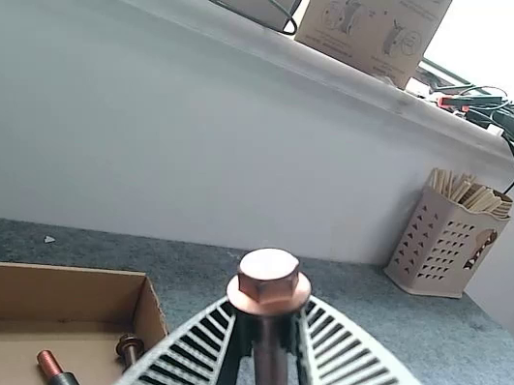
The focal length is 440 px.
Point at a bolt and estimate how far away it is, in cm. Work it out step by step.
Position in the image: (130, 348)
Endpoints: (119, 355), (141, 340)
Size in the image = √((141 − 119)² + (355 − 340)²) = 27 px
Physical size ≈ 2.0 cm
Depth = focal length × physical size ÷ size in the image = 440 × 2.0 ÷ 27 = 32.6 cm
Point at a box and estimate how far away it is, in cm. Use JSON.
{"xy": [381, 38], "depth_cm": 56.2}
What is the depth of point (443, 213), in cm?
63.5
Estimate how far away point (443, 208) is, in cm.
63.5
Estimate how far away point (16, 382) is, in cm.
28.6
